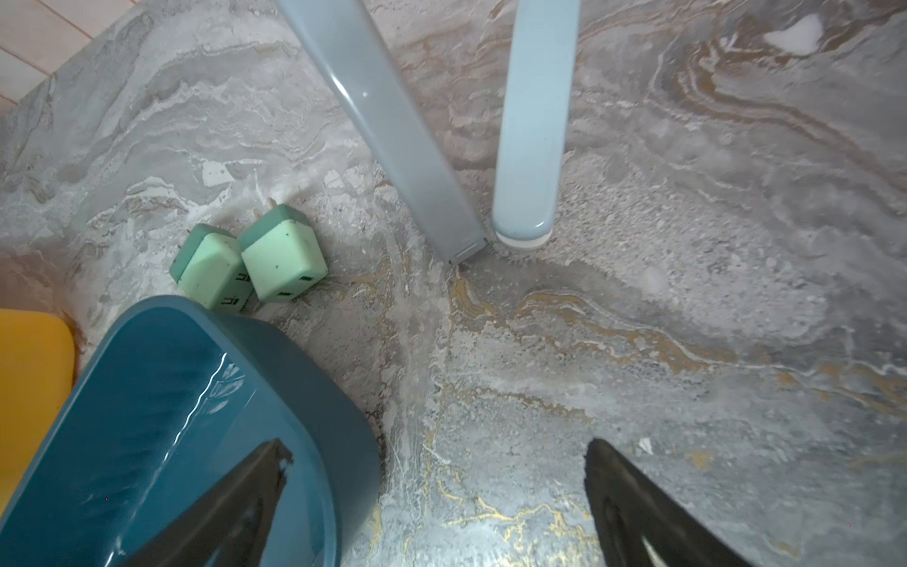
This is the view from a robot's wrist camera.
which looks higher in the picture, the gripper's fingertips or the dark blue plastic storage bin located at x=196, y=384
The dark blue plastic storage bin located at x=196, y=384 is higher in the picture.
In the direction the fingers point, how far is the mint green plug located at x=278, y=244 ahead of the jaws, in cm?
11.5 cm more.
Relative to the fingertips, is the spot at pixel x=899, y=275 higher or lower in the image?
The spot at pixel x=899, y=275 is higher in the image.
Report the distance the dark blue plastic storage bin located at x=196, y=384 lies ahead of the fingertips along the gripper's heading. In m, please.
0.098 m along the approach axis.
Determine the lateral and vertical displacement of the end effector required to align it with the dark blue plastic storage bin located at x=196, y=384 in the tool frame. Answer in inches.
Go 6.4 in to the left and 2.6 in down.
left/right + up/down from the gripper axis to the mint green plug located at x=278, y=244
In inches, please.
In the gripper's frame, pointing the fingers straight at the mint green plug located at x=278, y=244 calls for a shift of 3.8 in to the left and 0.8 in up.
